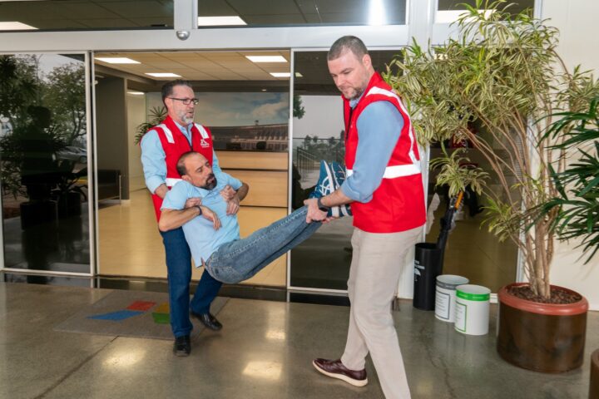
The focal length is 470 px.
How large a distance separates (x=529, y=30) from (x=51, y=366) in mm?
3692

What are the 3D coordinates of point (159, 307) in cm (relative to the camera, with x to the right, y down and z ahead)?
(-112, 87, 376)

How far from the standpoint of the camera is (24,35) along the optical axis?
14.7 feet

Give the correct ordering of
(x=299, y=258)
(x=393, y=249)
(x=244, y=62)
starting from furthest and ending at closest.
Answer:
(x=244, y=62) > (x=299, y=258) > (x=393, y=249)

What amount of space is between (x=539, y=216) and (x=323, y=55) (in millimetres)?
2393

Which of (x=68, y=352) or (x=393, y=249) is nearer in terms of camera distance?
(x=393, y=249)

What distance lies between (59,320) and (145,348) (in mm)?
898

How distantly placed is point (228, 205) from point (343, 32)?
1982 mm

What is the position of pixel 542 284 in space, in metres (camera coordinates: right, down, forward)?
(1.53, 0.54, 2.97)

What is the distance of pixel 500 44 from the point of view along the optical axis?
2.69 metres

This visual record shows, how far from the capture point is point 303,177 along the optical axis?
4195 millimetres

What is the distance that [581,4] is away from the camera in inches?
142

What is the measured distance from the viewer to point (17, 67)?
4.61 m

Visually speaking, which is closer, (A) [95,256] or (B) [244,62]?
(A) [95,256]

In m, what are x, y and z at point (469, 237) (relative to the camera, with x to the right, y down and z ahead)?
(2.27, 0.50, 6.29)

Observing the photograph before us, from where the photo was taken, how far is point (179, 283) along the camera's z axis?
2.85 metres

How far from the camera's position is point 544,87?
2.92 m

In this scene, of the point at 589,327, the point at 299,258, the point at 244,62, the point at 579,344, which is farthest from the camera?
the point at 244,62

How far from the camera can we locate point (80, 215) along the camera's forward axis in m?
4.70

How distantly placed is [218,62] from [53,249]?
19.2 ft

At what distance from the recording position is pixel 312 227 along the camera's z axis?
2.24m

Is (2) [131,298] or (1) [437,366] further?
(2) [131,298]

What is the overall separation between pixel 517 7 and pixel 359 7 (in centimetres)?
127
